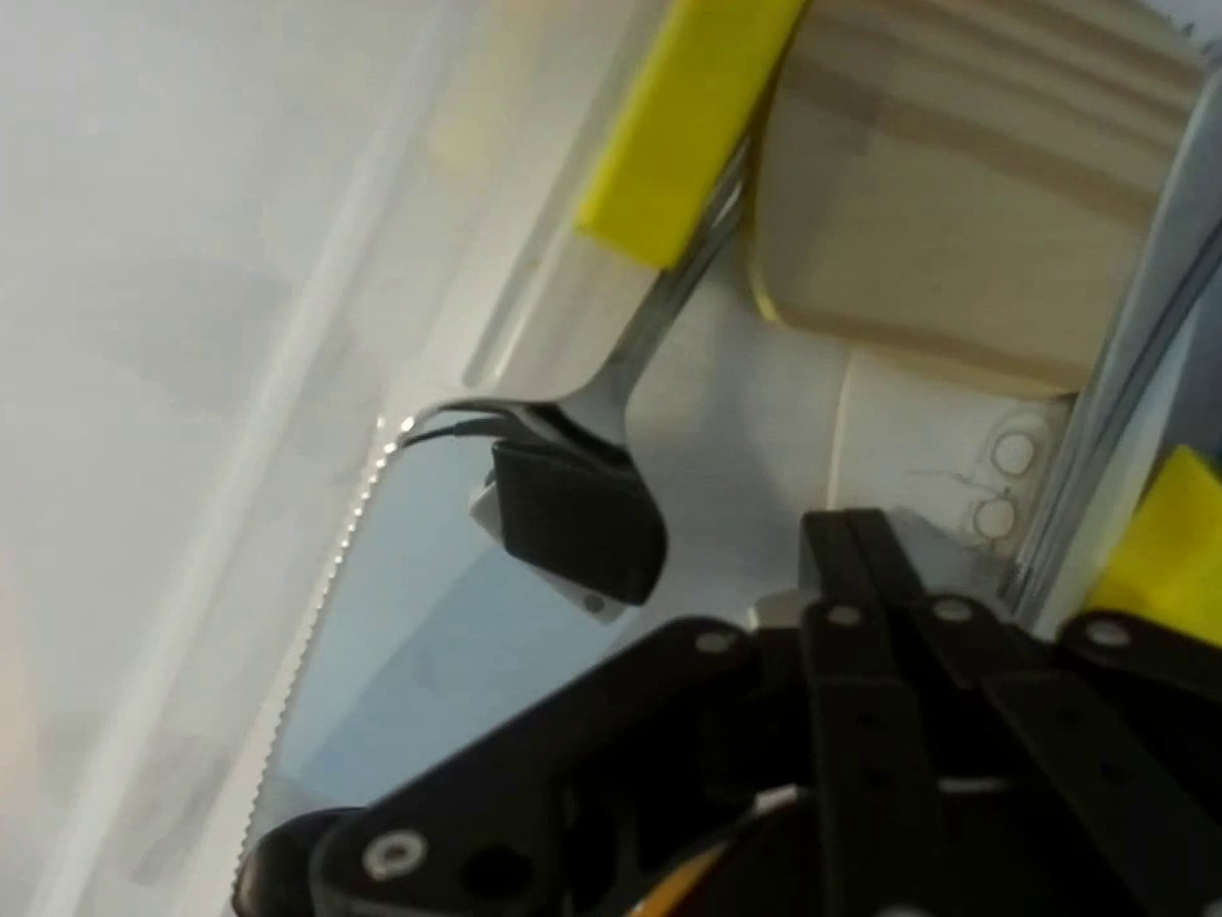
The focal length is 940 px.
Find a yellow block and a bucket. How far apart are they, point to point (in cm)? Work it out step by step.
Yellow block: at (695, 127), depth ≈ 13.5 cm
Bucket: at (1187, 247), depth ≈ 16.6 cm
Difference in the image plane ≈ 8.8 cm
Depth difference = 16.6 - 13.5 = 3.1 cm
Straight-line distance = √(difference in the image plane² + depth difference²) = √(8.8² + 3.1²) = 9.3 cm
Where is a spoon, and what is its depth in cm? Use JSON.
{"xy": [636, 346], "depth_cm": 16.6}
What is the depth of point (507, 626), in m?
0.181
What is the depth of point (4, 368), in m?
0.159
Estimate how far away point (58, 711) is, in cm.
17.2
